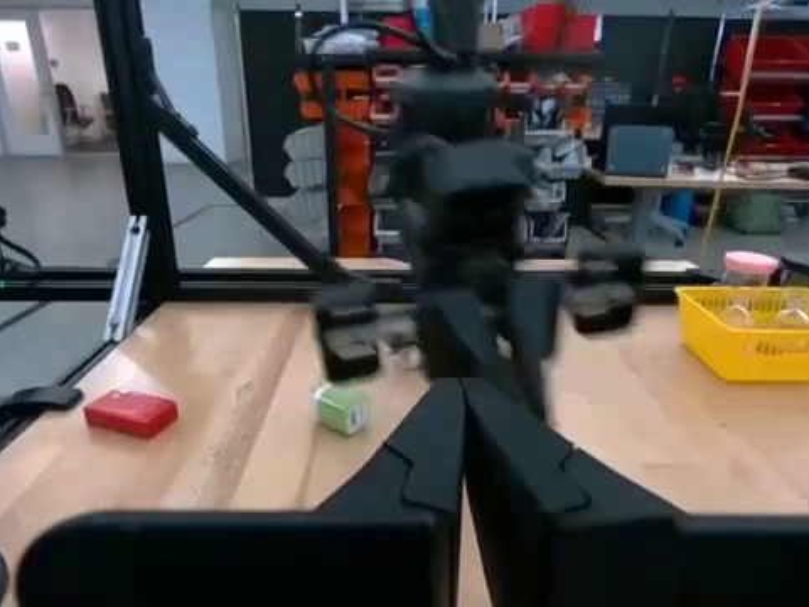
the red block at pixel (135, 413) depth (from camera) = 417 millimeters.
